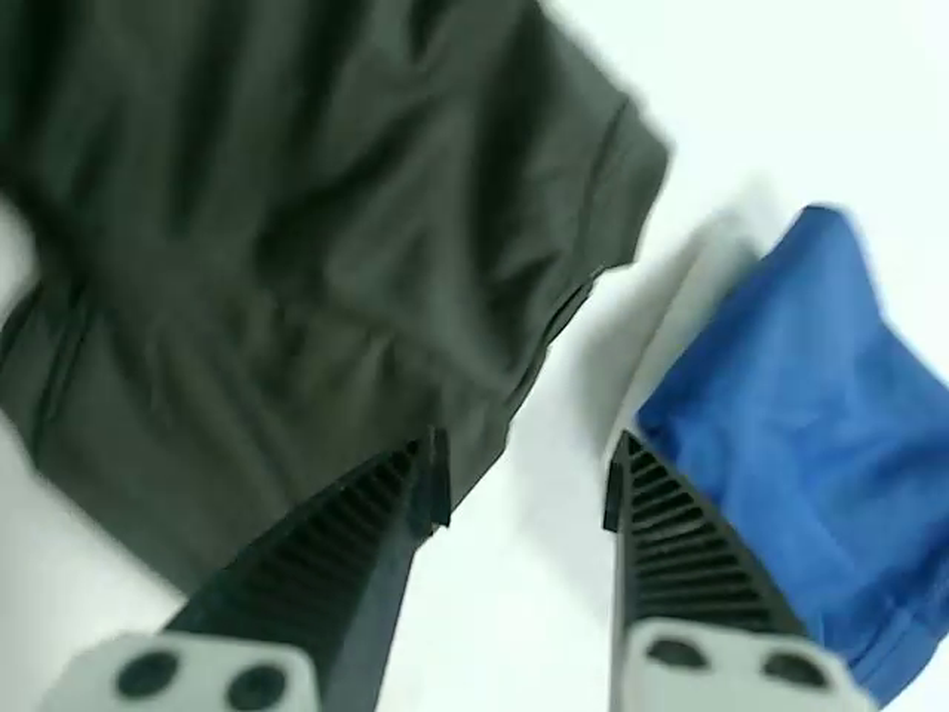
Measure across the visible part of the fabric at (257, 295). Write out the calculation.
Actual span ≈ 17.0 cm
Endpoints: (30, 295), (586, 295)
Span in pixels = 586 − 30 = 556 px
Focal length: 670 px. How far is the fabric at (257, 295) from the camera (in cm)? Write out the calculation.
Depth = focal length × actual span ÷ span in pixels = 670 × 17.0 ÷ 556 = 20.5 cm
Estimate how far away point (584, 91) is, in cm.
23.7
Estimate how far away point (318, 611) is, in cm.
8.5
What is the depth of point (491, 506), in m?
0.230
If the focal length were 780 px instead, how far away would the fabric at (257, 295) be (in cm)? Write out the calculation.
Depth = focal length × actual span ÷ span in pixels = 780 × 17.0 ÷ 556 = 23.8 cm
